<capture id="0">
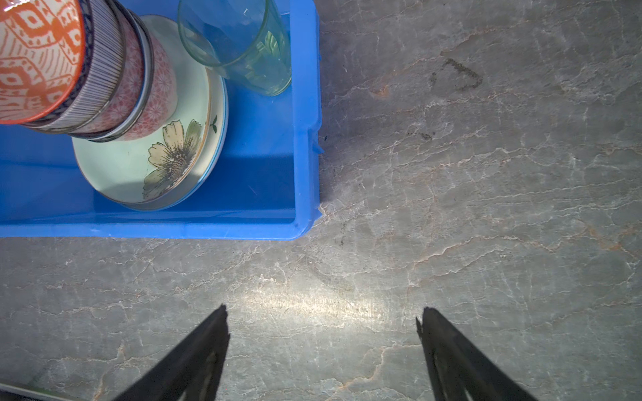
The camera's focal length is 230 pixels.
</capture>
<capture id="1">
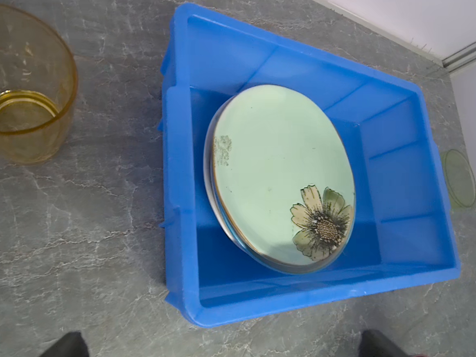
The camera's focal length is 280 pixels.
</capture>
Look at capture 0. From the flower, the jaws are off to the right as seen in the photo.
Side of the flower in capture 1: right.
